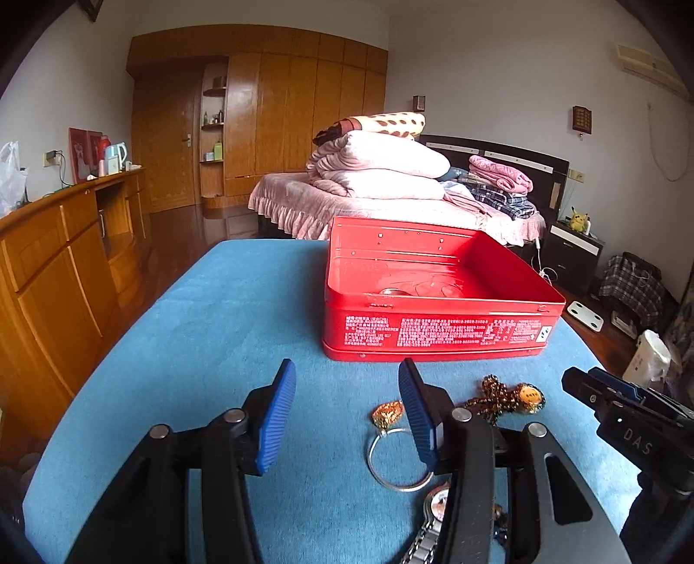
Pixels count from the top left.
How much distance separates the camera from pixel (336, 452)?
Roughly 15.2 centimeters.

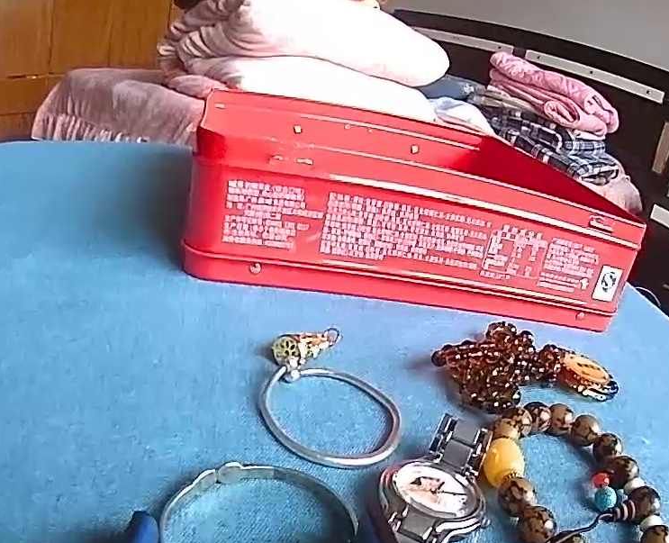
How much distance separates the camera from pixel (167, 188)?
Roughly 37.1 centimeters.

